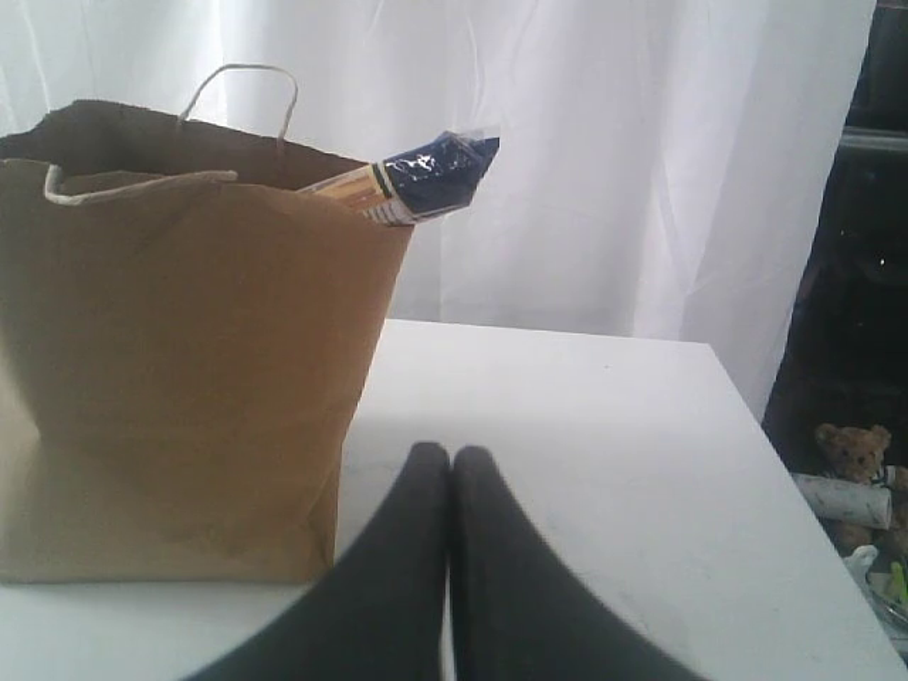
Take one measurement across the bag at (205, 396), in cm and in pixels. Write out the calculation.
Actual size ≈ 29.4 cm
Edges: (205, 124), (205, 578)
Size in pixels = 578 - 124 = 454 px
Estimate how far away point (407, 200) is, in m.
0.420
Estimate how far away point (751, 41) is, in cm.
69.9
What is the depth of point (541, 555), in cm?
8.4
